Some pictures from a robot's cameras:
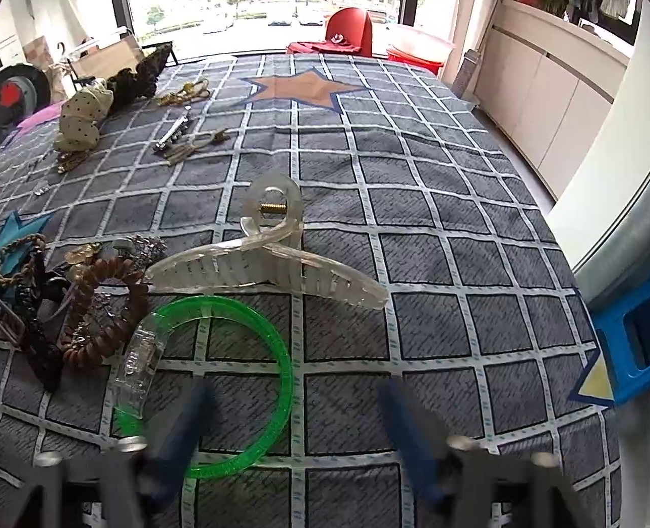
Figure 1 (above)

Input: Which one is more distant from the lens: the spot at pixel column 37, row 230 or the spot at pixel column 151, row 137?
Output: the spot at pixel column 151, row 137
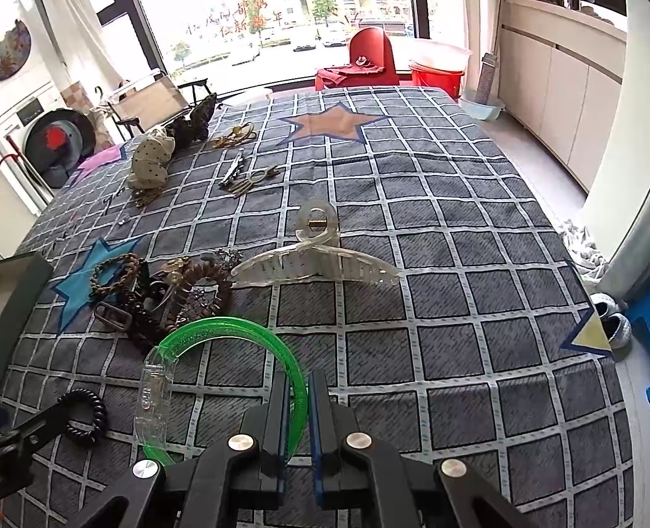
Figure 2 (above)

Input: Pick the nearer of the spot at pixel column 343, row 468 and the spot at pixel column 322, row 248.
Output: the spot at pixel column 343, row 468
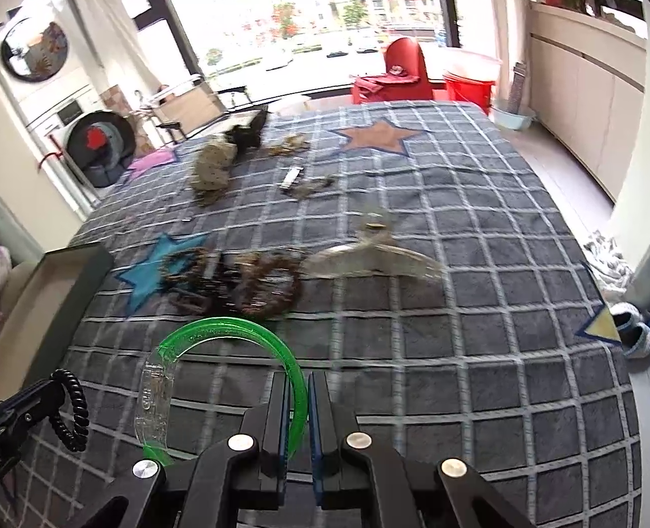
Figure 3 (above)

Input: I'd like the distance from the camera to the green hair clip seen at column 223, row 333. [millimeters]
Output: 131 millimeters
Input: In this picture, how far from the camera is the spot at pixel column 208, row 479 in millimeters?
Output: 55 millimeters
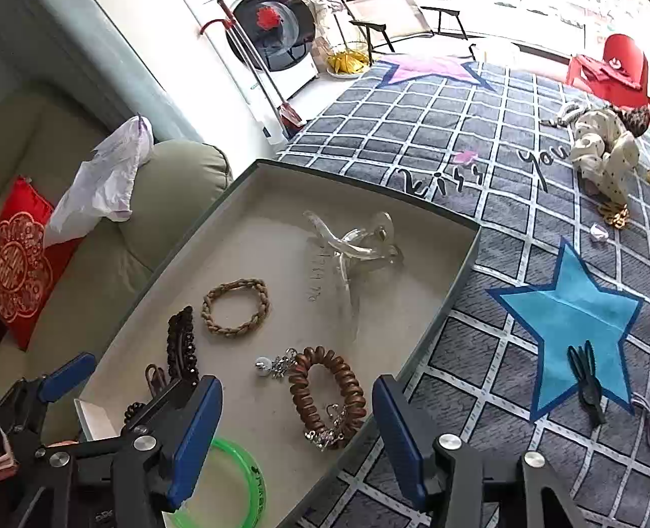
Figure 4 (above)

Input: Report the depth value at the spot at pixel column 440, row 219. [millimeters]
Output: 193 millimeters
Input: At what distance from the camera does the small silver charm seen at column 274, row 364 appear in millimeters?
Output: 193 millimeters
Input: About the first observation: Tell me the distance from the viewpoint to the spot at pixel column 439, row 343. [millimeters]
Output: 136 millimeters
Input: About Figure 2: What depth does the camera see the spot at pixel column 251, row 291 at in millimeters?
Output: 211 millimeters
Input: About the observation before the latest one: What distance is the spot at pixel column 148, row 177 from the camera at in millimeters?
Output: 526 millimeters
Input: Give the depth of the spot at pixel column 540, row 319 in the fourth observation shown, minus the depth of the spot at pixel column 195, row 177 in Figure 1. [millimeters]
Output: -33 millimeters
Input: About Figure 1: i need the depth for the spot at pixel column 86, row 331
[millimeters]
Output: 113 millimeters
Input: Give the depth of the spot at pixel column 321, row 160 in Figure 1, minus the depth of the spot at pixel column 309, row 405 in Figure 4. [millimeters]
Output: 52 millimeters
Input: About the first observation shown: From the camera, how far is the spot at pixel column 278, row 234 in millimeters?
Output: 133 millimeters
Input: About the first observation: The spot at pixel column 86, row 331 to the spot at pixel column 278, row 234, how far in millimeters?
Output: 104 millimeters
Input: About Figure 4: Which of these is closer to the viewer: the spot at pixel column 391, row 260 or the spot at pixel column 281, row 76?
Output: the spot at pixel column 391, row 260
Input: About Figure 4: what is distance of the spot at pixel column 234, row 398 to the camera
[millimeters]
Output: 189 millimeters
